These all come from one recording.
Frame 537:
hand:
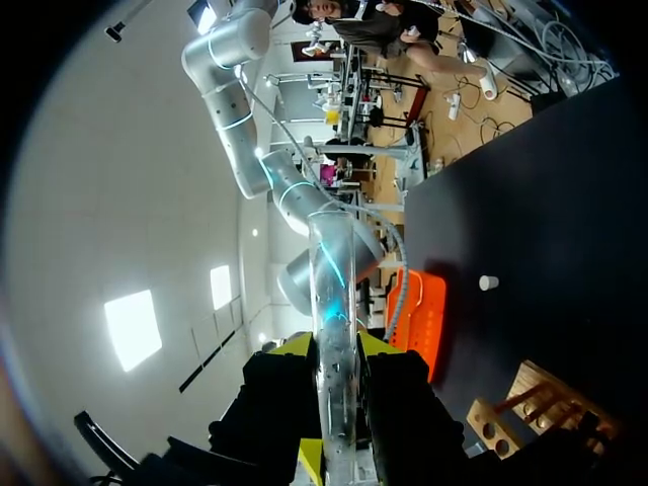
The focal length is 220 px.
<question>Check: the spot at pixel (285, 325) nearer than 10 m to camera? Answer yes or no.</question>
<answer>yes</answer>
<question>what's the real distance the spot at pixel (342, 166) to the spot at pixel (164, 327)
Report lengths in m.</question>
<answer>~4.24 m</answer>
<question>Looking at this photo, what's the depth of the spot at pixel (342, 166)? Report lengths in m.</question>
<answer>Approximately 4.33 m.</answer>
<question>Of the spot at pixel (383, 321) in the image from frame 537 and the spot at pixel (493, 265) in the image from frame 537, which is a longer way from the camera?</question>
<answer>The farther one is the spot at pixel (383, 321) in the image from frame 537.</answer>
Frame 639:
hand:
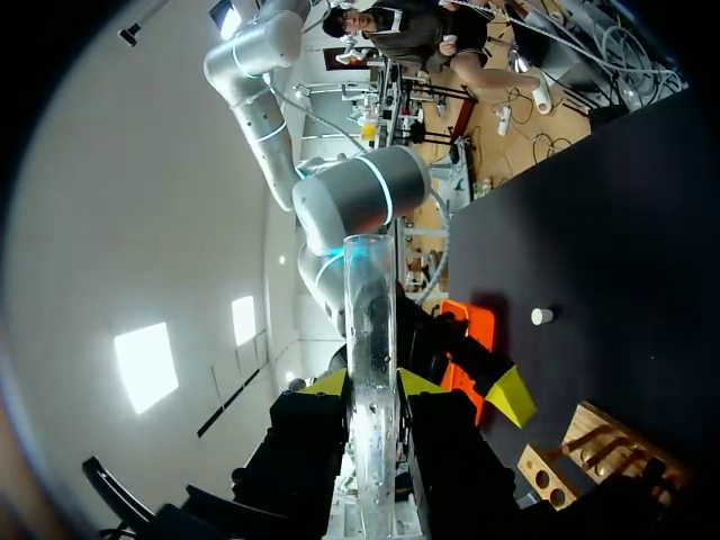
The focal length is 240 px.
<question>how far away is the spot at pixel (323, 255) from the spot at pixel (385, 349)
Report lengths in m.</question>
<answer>Roughly 0.25 m in a straight line.</answer>
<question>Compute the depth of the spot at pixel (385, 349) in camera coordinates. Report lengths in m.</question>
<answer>Somewhere near 0.09 m.</answer>
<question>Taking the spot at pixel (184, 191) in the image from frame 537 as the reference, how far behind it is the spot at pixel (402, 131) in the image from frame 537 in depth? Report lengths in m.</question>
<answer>About 0.49 m further away.</answer>
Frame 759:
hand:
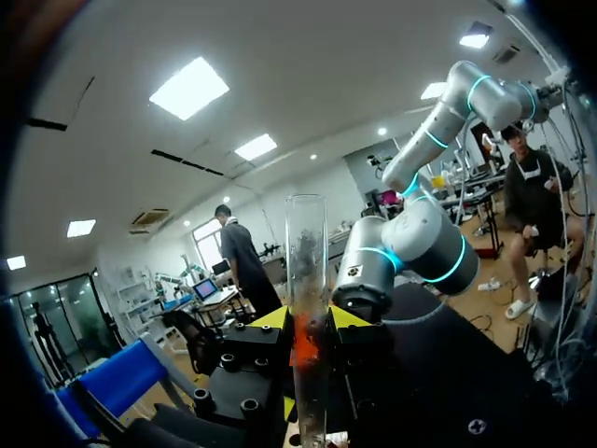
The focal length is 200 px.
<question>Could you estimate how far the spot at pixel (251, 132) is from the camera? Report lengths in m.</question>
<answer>Around 2.47 m.</answer>
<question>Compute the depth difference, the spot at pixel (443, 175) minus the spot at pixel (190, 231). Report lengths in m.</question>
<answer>That's about -2.29 m.</answer>
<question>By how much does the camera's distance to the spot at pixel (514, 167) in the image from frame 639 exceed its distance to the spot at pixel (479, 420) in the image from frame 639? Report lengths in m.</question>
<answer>Looks like 0.85 m.</answer>
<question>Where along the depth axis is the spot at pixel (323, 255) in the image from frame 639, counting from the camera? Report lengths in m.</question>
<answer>Maybe 0.32 m.</answer>
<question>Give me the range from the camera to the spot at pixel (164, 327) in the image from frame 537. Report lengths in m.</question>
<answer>Roughly 1.56 m.</answer>
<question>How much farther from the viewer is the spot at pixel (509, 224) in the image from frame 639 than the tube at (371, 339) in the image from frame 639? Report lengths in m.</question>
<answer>About 0.27 m further away.</answer>
